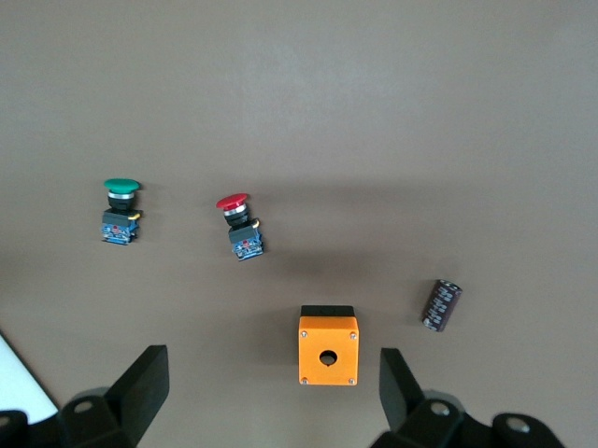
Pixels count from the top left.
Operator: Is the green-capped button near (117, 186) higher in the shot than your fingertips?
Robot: Yes.
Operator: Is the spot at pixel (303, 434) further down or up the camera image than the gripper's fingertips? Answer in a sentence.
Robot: The spot at pixel (303, 434) is further down in the camera image.
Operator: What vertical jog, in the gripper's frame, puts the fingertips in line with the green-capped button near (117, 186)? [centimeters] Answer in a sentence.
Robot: For the arm to point straight at the green-capped button near (117, 186), its up/down shift in the gripper's frame is 7.5 centimeters up.
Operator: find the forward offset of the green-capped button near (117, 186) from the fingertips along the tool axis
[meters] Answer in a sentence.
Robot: The fingertips would draw level with the green-capped button near (117, 186) after a forward move of 0.276 meters.
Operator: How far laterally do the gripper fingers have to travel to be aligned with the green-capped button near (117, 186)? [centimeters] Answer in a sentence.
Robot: The left/right displacement of the green-capped button near (117, 186) relative to the tool tip is 20.5 centimeters left.
